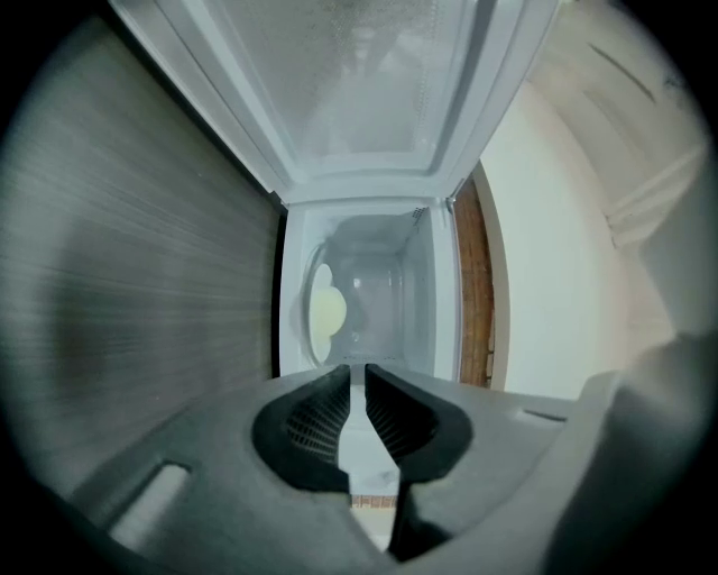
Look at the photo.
Which is at a greater distance from the camera, the spot at x=396, y=239 or the spot at x=217, y=231?
Answer:
Of the spot at x=396, y=239 and the spot at x=217, y=231, the one farther from the camera is the spot at x=396, y=239.
What's the range from the camera to the spot at x=452, y=167?
Answer:
The spot at x=452, y=167 sits 15.0 centimeters from the camera.
What's the straight distance from the spot at x=242, y=288 over to the spot at x=272, y=276?
Answer:
From the spot at x=242, y=288 to the spot at x=272, y=276 it is 5.9 centimeters.
By how much does the camera's distance to the spot at x=272, y=276 exceed its distance to the spot at x=268, y=162?
Answer:
Relative to the spot at x=268, y=162, the spot at x=272, y=276 is further back by 7.3 centimeters.
How far is the spot at x=452, y=167 located from the spot at x=250, y=334?
Answer:
The vector from the spot at x=452, y=167 to the spot at x=250, y=334 has a length of 28.6 centimeters.
From this vantage point, how far off is the spot at x=250, y=334?
Answer:
Relative to the camera, the spot at x=250, y=334 sits at a depth of 16.2 centimeters.
Where along the depth axis is the spot at x=242, y=288, counting from the camera?
Answer:
The picture puts the spot at x=242, y=288 at a depth of 15.6 centimeters.
